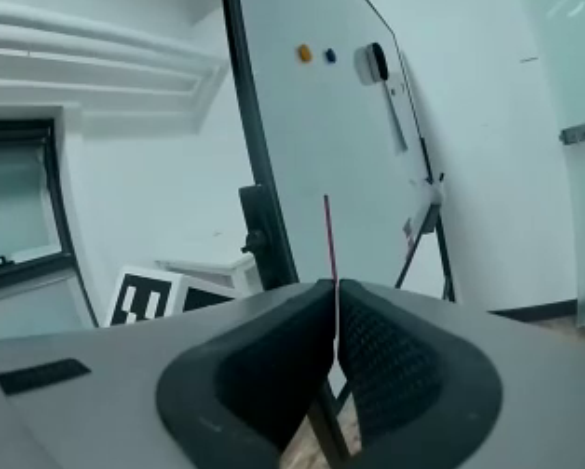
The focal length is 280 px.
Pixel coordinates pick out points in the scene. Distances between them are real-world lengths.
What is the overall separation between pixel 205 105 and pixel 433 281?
2.09 m

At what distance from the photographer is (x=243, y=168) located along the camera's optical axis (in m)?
2.07

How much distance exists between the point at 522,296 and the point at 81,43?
109.27 inches

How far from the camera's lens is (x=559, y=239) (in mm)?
1075

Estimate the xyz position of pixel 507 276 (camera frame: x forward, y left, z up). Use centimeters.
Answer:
(129.8, -112.1, -29.6)

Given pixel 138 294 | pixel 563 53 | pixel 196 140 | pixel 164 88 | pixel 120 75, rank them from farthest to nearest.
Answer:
pixel 196 140, pixel 164 88, pixel 120 75, pixel 563 53, pixel 138 294

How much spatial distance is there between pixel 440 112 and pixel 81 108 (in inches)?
83.23

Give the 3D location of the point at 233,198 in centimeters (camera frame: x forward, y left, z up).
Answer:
(221.2, 46.0, 27.0)

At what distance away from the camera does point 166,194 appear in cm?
203.9

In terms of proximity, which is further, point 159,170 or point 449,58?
point 159,170

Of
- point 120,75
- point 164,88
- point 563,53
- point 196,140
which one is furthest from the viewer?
point 196,140

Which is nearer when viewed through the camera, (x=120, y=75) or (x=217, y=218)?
(x=120, y=75)

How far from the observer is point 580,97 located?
777 millimetres

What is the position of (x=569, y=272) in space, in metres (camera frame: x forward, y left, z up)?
(1.101, -1.389, -0.313)

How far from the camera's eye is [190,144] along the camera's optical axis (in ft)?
7.17

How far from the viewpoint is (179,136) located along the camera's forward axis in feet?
6.87

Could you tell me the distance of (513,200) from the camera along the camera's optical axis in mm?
1146

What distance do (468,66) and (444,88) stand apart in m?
0.17

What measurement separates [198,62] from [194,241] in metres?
1.34

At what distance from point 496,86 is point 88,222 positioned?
2.35 metres

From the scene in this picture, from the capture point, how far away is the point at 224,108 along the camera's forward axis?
2003mm

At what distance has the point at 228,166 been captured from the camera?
214.7cm

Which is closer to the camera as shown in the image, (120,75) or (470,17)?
(470,17)
